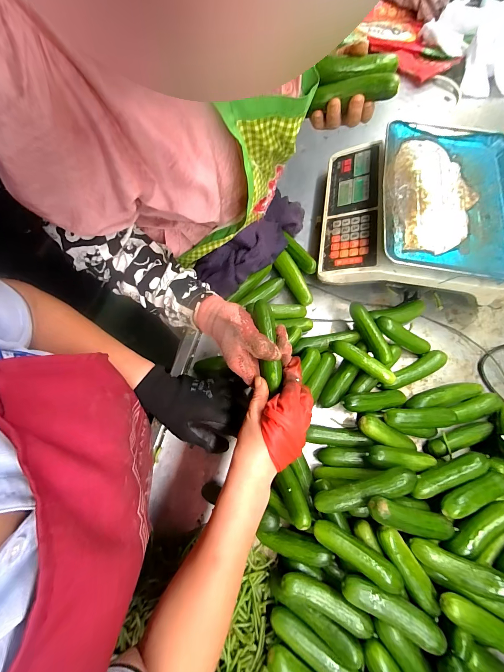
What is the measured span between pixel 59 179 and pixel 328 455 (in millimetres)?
469

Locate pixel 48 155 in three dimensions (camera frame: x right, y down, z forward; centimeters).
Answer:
(-16.3, -14.6, 22.3)

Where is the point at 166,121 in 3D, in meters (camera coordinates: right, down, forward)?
(-0.075, -0.188, 0.241)

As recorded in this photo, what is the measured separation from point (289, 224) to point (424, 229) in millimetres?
235

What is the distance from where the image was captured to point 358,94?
354mm

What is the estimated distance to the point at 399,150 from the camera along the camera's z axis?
51.7cm

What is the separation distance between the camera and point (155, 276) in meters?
0.365

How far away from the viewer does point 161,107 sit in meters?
0.229

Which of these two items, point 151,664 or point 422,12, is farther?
point 422,12

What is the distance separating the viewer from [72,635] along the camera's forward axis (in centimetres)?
16.7

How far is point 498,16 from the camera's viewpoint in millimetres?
711

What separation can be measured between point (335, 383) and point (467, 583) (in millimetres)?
266

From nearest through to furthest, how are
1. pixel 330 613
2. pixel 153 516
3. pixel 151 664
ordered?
pixel 151 664, pixel 330 613, pixel 153 516

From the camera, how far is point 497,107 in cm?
69.5

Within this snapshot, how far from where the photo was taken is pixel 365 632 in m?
0.322

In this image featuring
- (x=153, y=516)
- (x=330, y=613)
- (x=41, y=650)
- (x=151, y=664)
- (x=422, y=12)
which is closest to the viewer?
(x=41, y=650)

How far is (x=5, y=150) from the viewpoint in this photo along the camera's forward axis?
0.682ft

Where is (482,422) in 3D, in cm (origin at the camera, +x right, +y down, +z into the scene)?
(36.9, 13.9, 43.4)

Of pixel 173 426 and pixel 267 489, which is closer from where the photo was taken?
pixel 267 489

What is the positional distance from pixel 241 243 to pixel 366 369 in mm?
289

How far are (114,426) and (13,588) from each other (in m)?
0.117

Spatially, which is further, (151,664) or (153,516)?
(153,516)

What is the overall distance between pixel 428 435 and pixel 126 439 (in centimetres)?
43.4
